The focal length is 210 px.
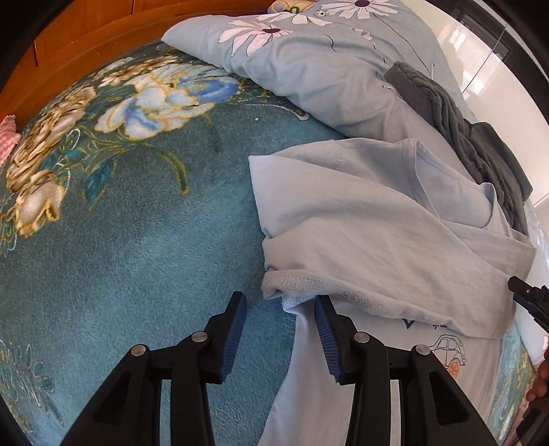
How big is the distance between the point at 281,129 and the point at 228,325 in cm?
18.6

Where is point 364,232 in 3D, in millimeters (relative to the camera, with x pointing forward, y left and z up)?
(136, -60, 6)

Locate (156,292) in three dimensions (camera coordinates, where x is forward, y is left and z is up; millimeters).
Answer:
(114, 76, -33)

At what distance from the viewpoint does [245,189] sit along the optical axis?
0.156 meters

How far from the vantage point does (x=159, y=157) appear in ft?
0.508

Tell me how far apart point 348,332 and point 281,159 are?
132 millimetres

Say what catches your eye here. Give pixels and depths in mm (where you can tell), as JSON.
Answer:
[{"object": "light blue T-shirt", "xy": [377, 223], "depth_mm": 141}, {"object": "teal floral blanket", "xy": [137, 223], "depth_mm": 128}, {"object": "pink cloth", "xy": [8, 137]}]

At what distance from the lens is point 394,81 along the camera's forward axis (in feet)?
0.730

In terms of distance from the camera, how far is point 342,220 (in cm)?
13.6

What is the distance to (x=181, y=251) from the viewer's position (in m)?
0.128

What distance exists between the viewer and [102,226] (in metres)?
0.120

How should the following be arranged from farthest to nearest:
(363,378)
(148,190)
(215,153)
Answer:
(215,153) → (148,190) → (363,378)

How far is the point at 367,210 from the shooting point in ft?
0.456

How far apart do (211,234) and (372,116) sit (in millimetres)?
188

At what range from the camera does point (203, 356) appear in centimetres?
6.5

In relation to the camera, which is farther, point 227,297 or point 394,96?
point 394,96

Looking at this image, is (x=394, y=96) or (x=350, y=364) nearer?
(x=350, y=364)

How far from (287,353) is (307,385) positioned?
2.5 cm
